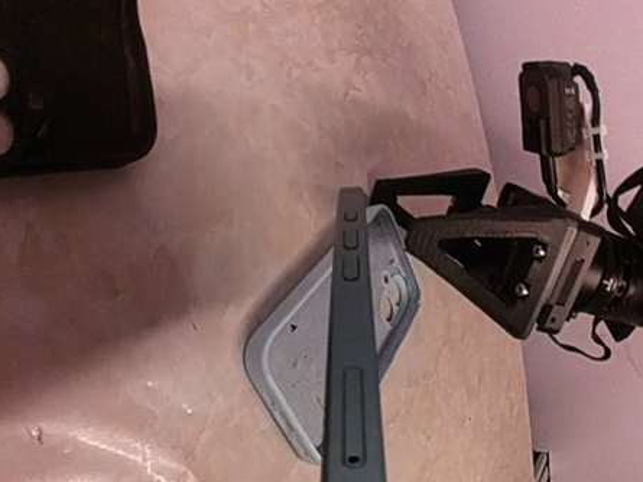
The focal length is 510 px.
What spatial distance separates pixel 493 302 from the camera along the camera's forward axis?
0.760ft

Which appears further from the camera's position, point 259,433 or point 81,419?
point 259,433

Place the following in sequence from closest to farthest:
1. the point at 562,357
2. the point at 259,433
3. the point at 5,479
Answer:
1. the point at 5,479
2. the point at 259,433
3. the point at 562,357

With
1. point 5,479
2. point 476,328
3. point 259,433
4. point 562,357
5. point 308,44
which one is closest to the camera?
point 5,479

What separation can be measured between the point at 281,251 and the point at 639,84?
21.71 inches

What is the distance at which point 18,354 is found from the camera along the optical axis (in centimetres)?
12.9

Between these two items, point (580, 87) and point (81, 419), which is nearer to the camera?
point (81, 419)

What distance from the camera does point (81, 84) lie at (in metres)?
0.157

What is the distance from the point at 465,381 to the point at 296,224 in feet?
0.790

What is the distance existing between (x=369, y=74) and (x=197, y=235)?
0.208 metres

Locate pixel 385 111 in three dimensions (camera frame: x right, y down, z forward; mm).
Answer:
(45, -93, 358)

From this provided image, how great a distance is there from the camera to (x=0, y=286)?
0.423ft

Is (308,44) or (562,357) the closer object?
(308,44)

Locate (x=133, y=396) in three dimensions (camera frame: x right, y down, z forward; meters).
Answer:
(-0.064, 0.052, 0.159)

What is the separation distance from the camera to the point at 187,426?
0.574 feet

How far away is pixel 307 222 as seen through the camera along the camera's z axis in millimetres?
259

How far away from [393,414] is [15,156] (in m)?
0.251

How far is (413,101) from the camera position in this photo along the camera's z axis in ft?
1.340

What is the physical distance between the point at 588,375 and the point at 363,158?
49.8cm

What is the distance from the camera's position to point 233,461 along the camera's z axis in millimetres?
190

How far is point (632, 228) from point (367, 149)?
0.175 metres

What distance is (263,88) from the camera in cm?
24.8

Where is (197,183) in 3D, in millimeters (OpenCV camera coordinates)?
(-50, -23, 202)
